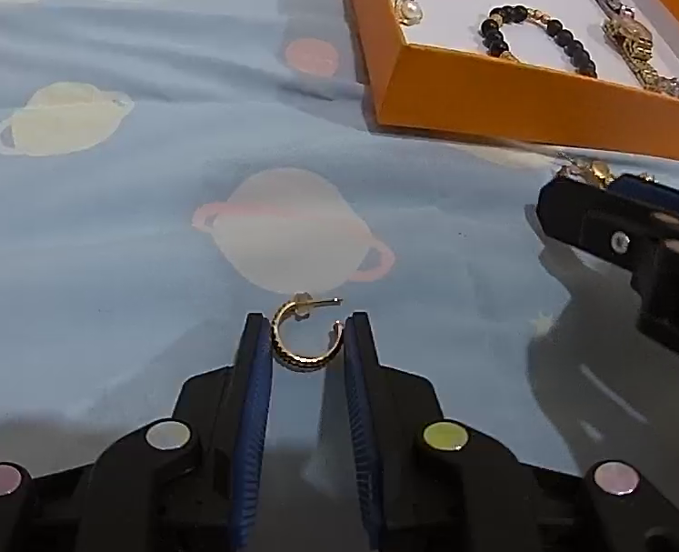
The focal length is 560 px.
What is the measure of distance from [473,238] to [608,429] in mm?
69

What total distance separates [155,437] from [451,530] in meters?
0.044

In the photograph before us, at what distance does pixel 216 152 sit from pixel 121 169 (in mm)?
29

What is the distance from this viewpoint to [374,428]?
0.282 feet

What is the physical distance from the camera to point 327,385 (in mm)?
130

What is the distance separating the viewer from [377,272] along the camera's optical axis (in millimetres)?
149

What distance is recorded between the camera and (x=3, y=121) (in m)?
0.146

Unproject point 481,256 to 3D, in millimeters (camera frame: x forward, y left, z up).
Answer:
(159, -41, 5)

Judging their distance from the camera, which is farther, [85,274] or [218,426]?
[85,274]

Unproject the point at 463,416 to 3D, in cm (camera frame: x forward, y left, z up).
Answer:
(13.2, -3.0, -3.5)

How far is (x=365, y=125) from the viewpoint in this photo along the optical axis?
17.7 cm

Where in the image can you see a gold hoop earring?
[304,344]

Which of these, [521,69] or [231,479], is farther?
[521,69]

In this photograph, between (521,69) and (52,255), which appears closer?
(52,255)

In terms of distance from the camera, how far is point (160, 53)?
17.6 cm

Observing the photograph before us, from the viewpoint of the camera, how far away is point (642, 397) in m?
0.145

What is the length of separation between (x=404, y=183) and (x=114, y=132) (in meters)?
0.090

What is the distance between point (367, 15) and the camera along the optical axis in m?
0.181
